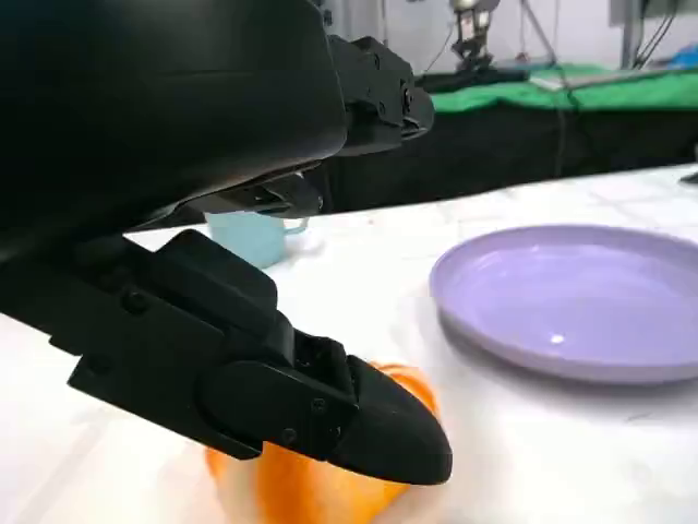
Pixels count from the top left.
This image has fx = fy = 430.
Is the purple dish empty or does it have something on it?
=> The purple dish is empty.
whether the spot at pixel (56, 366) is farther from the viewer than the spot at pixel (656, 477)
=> Yes
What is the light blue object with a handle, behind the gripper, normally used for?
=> Holding drinks.
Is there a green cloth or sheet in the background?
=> Yes, there is a green covering in the background.
